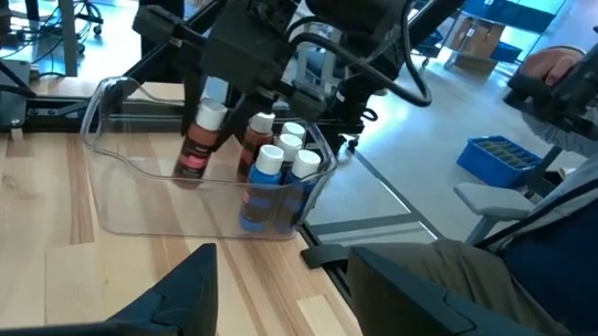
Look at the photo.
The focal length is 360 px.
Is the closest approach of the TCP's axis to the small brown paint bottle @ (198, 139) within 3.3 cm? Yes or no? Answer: No.
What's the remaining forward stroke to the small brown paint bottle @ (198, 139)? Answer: Close to 26 cm.
